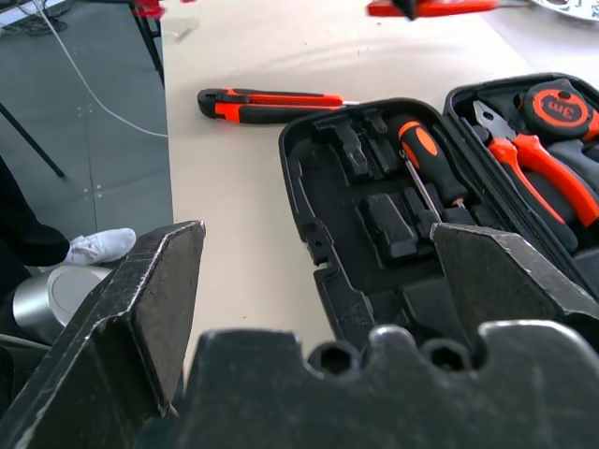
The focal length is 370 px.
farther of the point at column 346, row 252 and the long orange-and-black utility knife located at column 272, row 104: the long orange-and-black utility knife located at column 272, row 104
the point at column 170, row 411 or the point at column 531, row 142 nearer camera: the point at column 170, row 411
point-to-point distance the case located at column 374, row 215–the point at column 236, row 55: 0.27 m
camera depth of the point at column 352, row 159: 0.29 m
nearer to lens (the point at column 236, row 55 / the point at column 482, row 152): the point at column 482, row 152
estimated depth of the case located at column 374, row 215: 0.26 m
